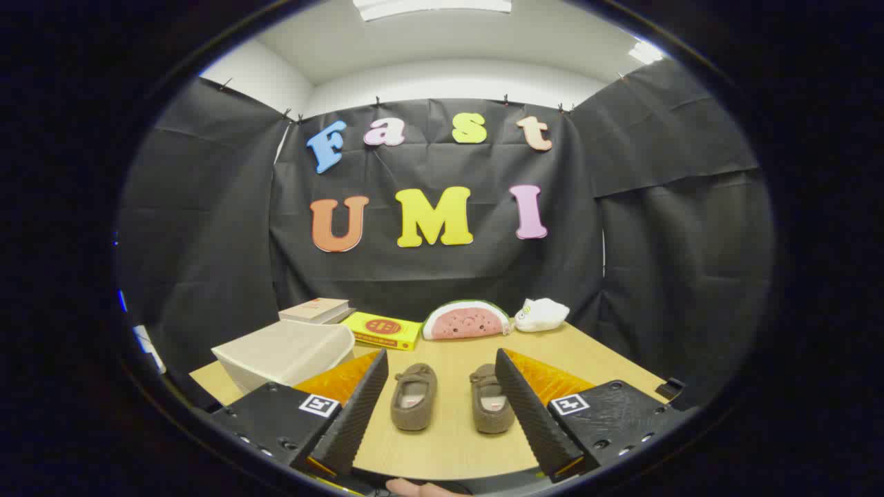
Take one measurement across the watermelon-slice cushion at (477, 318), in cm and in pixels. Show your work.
Real span ≈ 28.5 cm
Endpoints: (424, 323), (508, 316)
Apparent span = √((508 − 424)² + (323 − 316)²) = 84 px
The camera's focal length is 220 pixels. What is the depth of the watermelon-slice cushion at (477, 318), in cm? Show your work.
Distance from the camera = focal length × real span ÷ apparent span = 220 × 28.5 ÷ 84 = 74.6 cm
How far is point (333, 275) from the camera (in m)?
1.016
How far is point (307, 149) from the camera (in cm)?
106.9
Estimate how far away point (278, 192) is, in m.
1.000
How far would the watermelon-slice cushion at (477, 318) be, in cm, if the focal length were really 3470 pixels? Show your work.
Distance from the camera = focal length × real span ÷ apparent span = 3470 × 28.5 ÷ 84 = 1177.3 cm
